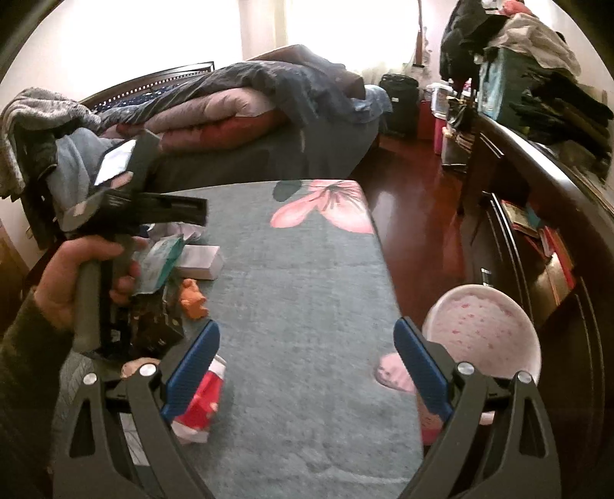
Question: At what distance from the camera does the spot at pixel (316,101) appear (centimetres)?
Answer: Looks like 62.0 centimetres.

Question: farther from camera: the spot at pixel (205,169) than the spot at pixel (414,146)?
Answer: no

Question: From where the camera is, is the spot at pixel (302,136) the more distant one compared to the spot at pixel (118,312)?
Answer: yes

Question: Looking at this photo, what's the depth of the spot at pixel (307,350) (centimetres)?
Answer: It's about 18.2 centimetres away.

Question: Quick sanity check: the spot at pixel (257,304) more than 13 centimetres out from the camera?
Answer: yes

